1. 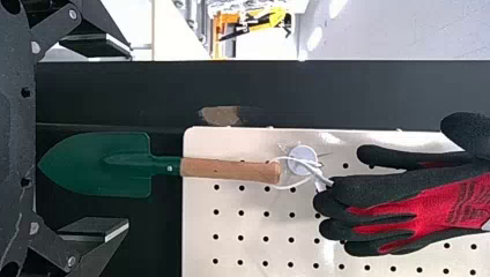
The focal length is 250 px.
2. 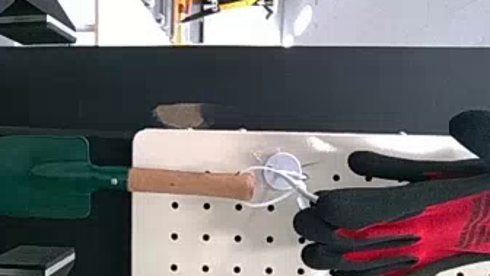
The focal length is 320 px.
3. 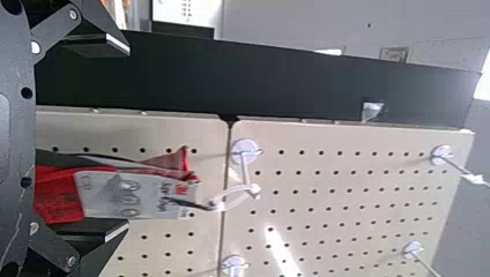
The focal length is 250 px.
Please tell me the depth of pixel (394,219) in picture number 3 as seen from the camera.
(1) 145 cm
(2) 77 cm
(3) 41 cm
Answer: (3)
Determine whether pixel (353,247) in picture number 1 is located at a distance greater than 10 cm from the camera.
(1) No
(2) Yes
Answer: (2)
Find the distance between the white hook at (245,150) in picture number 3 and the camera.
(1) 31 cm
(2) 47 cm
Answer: (1)
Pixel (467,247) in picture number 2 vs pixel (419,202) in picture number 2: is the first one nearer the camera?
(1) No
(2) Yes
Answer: (1)
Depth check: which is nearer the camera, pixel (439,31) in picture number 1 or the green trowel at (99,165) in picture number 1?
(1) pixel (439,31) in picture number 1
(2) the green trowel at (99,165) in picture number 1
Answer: (2)
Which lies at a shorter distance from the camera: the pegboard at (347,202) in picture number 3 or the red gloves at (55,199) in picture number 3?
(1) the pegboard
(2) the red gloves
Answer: (2)
